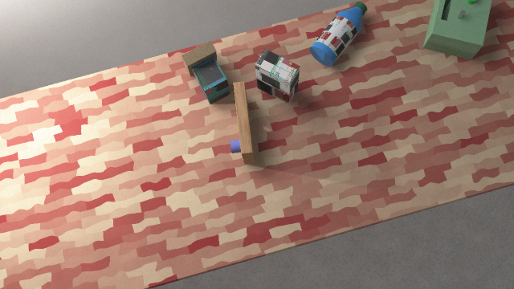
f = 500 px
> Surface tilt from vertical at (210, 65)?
90°
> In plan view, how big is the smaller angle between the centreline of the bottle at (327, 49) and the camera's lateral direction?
52°
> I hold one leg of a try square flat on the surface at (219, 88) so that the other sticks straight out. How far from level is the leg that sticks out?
0°
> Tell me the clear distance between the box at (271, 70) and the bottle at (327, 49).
8 centimetres
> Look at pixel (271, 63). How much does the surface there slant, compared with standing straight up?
90°
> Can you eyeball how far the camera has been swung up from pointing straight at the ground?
16°
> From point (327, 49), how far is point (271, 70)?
15 centimetres
